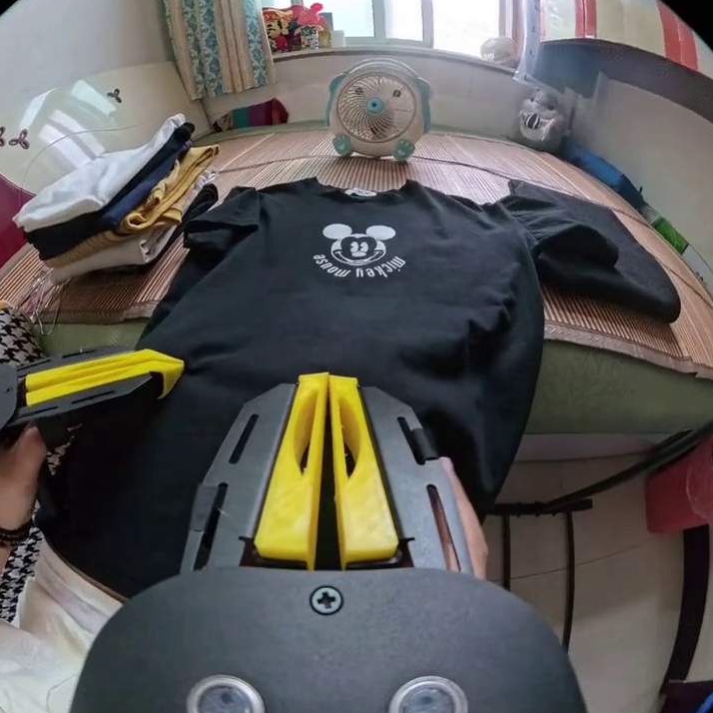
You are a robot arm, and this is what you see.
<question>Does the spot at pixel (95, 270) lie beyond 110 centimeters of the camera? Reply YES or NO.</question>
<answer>NO</answer>
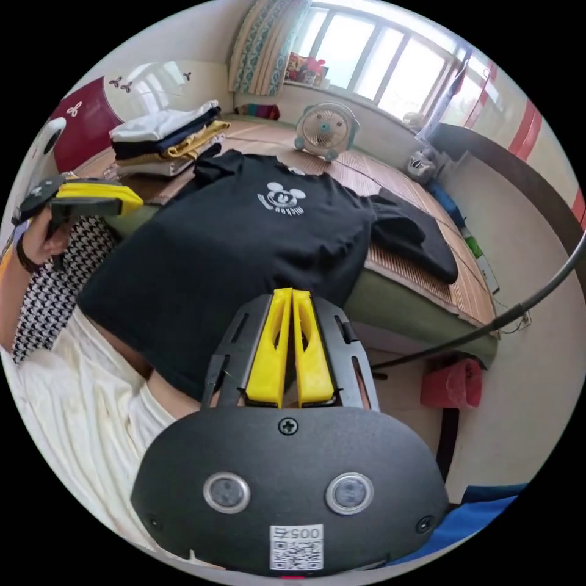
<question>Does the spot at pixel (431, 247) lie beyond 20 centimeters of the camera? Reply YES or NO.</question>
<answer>YES</answer>
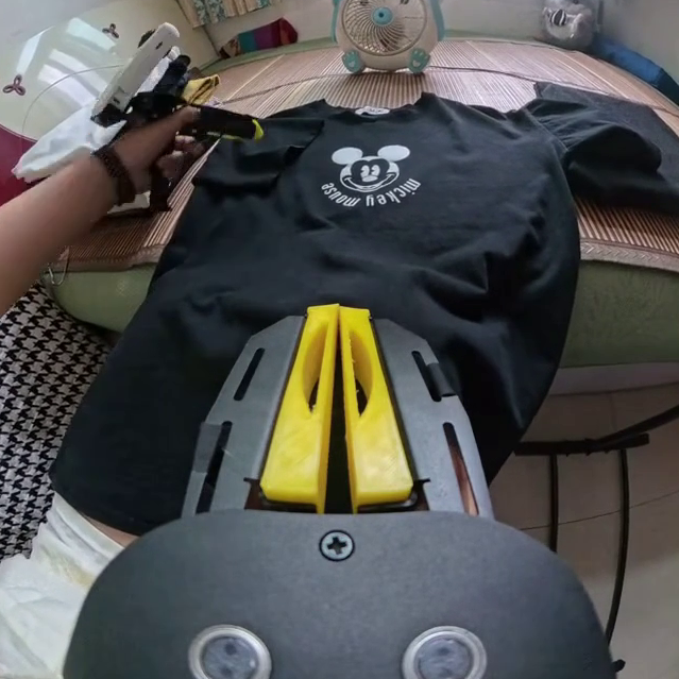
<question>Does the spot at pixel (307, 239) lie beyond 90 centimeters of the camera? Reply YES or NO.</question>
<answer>NO</answer>
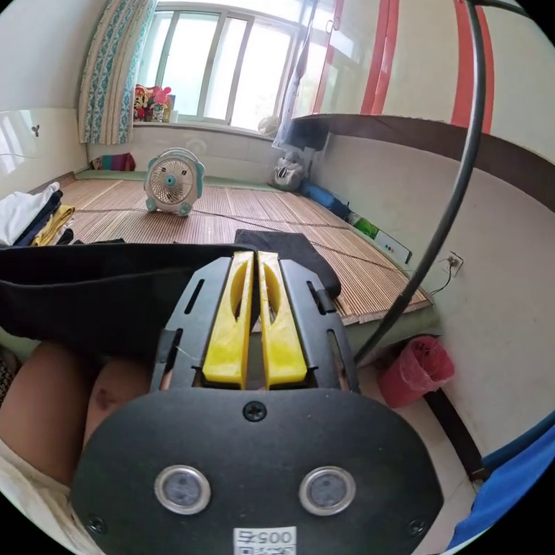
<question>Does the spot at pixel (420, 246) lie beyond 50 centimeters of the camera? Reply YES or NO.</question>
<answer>YES</answer>
